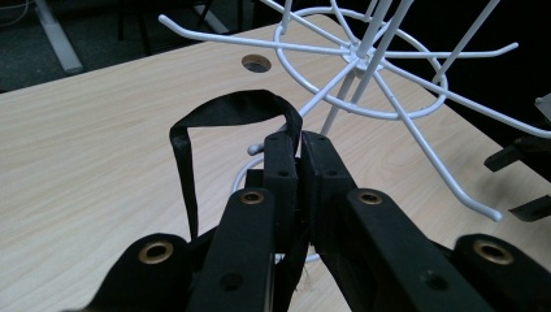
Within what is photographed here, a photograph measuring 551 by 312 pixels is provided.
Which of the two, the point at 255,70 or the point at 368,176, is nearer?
the point at 368,176

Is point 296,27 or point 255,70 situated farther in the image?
point 296,27

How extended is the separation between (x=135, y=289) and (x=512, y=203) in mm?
502

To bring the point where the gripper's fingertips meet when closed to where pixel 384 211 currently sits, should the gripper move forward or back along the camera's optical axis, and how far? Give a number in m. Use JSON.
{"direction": "back", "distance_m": 0.042}

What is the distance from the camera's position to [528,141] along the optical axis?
35.1 centimetres

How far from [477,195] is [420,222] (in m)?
0.12

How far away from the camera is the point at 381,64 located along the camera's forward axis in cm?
15.6

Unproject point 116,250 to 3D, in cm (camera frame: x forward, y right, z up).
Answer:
(26.3, -15.0, -8.8)

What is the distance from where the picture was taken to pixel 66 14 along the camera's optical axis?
1.40 metres

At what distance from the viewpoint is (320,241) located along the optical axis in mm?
87

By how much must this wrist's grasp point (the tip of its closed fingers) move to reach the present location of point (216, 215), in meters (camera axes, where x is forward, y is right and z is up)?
(0.190, -0.073, -0.061)

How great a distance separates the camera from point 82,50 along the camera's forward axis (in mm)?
1282

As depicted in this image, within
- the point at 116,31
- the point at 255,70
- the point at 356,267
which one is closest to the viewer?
the point at 356,267

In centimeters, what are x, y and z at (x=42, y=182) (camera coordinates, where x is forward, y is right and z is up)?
(28.6, -23.9, -2.7)

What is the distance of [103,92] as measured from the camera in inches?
14.48

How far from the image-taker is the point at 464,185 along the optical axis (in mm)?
399

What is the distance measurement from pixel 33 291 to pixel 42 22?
1573 mm

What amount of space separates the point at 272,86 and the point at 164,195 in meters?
0.23

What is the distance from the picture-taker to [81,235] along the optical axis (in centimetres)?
26.4

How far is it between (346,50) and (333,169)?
97mm

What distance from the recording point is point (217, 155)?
0.34 meters

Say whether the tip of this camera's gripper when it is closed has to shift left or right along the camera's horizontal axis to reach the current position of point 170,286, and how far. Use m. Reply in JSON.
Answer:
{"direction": "left", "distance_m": 0.030}

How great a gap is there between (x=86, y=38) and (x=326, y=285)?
157.5cm

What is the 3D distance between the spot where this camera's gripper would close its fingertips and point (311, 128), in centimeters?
29.6

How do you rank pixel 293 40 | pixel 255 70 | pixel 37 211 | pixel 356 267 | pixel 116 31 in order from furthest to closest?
pixel 116 31, pixel 293 40, pixel 255 70, pixel 37 211, pixel 356 267

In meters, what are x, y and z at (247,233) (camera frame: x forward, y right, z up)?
(0.063, -0.006, -0.017)
